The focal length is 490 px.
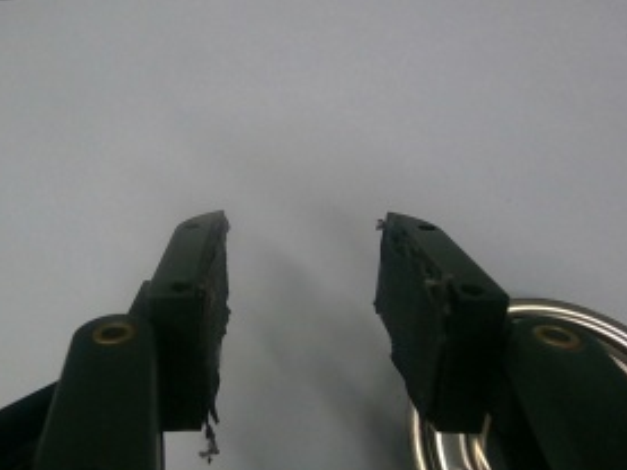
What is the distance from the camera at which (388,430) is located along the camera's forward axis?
0.137m

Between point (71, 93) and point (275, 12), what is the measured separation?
0.094 metres

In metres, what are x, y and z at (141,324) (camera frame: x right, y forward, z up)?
(-0.025, 0.070, -0.013)

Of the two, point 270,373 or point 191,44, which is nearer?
point 270,373

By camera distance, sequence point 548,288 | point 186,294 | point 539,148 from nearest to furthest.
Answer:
point 186,294
point 548,288
point 539,148

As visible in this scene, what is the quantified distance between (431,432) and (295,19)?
0.175m

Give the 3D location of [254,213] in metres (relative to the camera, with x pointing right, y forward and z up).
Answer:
(-0.021, 0.168, 0.007)

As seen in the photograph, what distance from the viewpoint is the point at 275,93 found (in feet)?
0.632

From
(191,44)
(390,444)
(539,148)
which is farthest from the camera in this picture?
(191,44)

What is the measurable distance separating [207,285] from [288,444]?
0.075m

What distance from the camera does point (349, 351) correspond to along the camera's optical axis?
0.147 m

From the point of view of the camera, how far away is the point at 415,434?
0.101 m

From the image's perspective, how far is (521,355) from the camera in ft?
0.233

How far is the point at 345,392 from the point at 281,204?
6.5 cm

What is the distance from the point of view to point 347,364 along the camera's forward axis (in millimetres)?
145

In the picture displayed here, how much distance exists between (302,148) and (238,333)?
0.072 meters

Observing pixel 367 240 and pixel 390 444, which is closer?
pixel 390 444

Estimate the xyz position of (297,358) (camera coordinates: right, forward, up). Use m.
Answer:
(-0.005, 0.146, -0.036)

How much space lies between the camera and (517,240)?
0.164 m

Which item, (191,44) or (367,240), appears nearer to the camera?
(367,240)

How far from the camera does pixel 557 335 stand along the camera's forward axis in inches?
2.95

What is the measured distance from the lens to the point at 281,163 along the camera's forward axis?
6.98 inches
